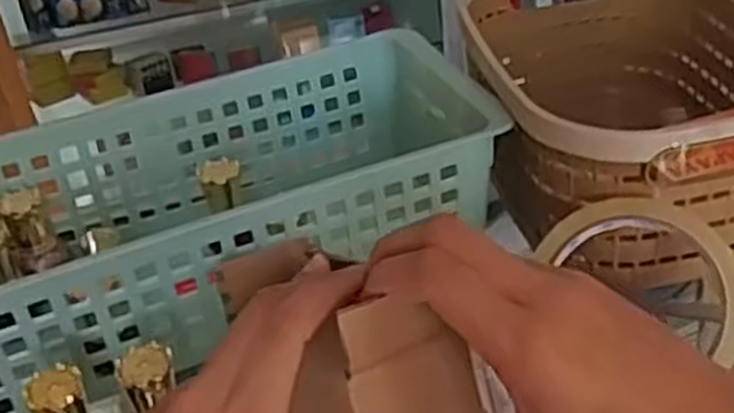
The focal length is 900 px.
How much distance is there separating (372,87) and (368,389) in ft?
0.898

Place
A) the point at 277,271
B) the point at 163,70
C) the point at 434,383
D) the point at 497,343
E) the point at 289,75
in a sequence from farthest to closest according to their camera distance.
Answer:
the point at 163,70
the point at 289,75
the point at 277,271
the point at 434,383
the point at 497,343

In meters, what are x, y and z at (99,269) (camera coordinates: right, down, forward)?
(-0.115, 0.027, 0.395)

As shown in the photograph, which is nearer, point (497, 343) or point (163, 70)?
point (497, 343)

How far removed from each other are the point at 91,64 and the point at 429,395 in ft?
5.613

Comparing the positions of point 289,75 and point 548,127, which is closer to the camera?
point 548,127

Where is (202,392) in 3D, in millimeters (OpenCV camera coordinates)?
(-54, 61, 301)

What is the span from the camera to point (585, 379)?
281 mm

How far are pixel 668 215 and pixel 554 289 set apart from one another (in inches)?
4.98

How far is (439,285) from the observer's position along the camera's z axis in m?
0.291

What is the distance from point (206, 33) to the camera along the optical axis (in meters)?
1.862

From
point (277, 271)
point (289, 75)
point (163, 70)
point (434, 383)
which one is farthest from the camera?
point (163, 70)

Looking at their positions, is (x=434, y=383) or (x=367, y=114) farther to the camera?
(x=367, y=114)

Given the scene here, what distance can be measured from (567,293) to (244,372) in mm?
110

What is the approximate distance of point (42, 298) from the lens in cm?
38.6

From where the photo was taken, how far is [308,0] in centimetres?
189.0

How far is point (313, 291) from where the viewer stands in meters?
0.317

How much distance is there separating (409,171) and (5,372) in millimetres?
199

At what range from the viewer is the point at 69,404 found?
362 mm

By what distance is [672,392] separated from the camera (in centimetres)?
28.6

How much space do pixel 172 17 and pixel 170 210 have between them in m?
1.395

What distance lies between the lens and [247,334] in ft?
1.014

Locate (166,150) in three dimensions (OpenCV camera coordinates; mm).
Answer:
(-112, -31, 510)
